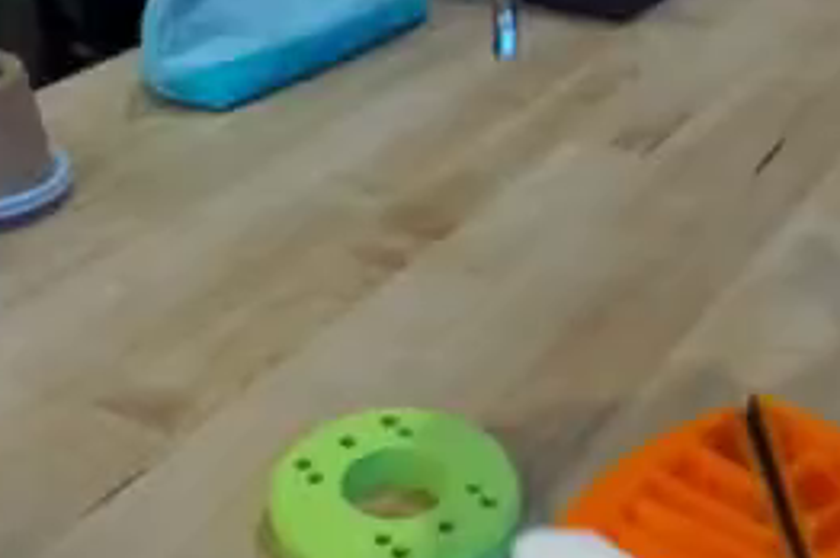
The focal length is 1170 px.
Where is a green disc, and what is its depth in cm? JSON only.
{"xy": [395, 482], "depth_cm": 42.7}
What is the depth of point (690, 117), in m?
0.692
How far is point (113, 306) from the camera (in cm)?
53.5
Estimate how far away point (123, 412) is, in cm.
47.3
